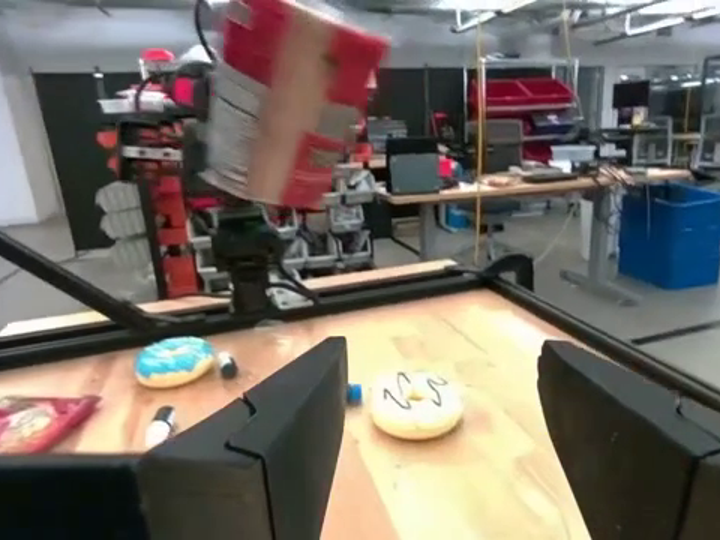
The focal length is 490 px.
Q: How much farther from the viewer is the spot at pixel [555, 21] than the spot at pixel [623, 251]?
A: 1.96 metres.
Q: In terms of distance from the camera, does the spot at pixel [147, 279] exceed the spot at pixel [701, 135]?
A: No.
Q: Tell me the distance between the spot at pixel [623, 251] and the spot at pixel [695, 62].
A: 3.66 metres.
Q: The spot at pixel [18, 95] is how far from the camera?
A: 4.49 metres.
